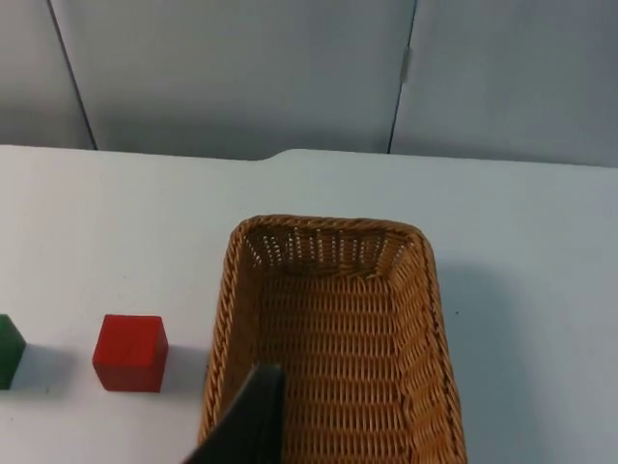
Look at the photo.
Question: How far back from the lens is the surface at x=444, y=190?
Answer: 73cm

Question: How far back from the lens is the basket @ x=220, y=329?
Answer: 51cm

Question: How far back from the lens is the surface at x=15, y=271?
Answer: 62cm

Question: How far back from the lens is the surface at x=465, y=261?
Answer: 65cm

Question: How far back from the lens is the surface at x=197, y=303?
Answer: 60cm

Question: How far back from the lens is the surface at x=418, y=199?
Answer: 72cm

